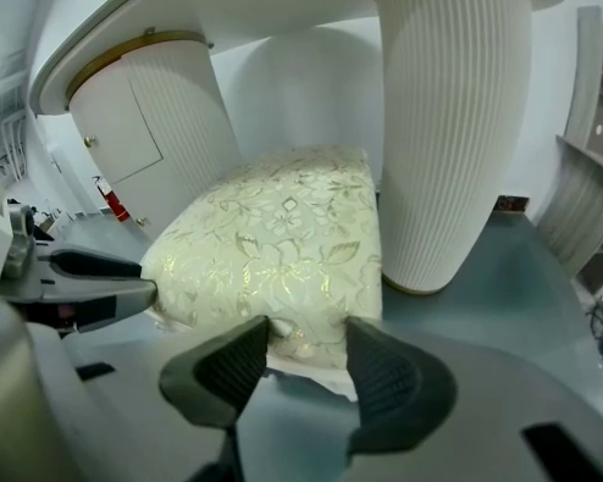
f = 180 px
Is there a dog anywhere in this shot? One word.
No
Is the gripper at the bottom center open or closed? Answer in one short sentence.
Its fingers are open, with a gap between them.
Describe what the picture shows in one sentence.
A robot's dark gripper fingers are at the edge of a cream floral-patterned fabric item, with a second gripper at the left and white ribbed, curved furniture behind on a grey floor.
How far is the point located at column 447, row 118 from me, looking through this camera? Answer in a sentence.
From the lens, the point located at column 447, row 118 is about 18.9 centimetres away.
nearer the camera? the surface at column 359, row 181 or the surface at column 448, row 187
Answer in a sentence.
Out of the surface at column 359, row 181 and the surface at column 448, row 187, closest to the camera is the surface at column 359, row 181.
